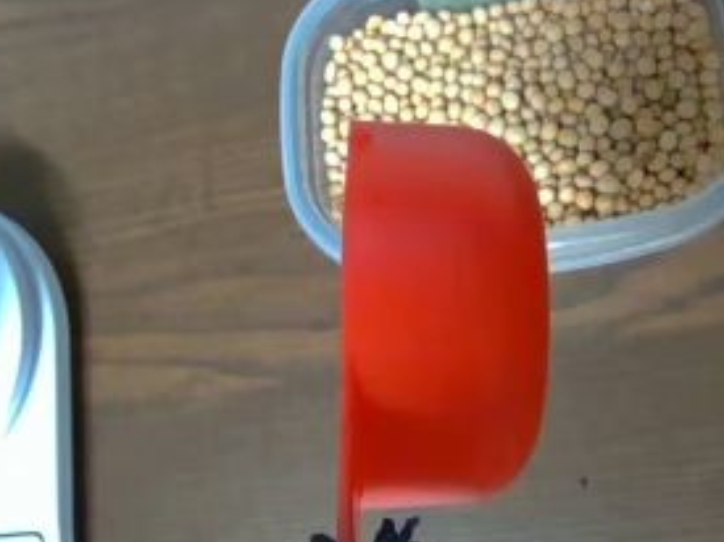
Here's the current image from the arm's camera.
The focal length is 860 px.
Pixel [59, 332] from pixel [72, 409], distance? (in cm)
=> about 3.7 centimeters
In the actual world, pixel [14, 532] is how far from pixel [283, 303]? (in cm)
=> about 15.4 centimeters
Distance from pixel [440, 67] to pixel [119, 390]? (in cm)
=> about 20.2 centimeters
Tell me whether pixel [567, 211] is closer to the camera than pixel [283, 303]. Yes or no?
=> yes
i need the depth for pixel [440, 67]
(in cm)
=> about 32.0 centimeters
